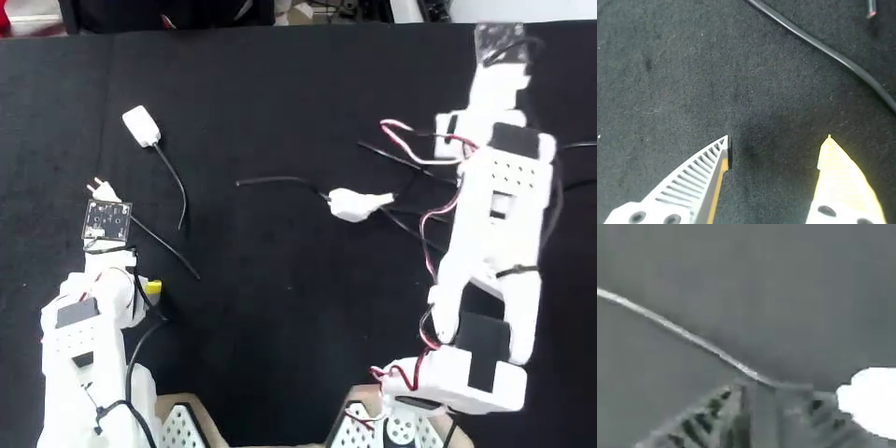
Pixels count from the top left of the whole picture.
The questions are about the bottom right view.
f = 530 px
how far away is the point at [718, 247] from the camera in this shot
Use meters.
0.250 m
Estimate how far the point at [631, 383] lies from the point at [750, 246] in the physical scene. Use meters.
0.083 m
please estimate depth for the point at [631, 383]
Use meters.
0.241 m
What depth does the camera see the point at [798, 322] at? Use meters.
0.245 m
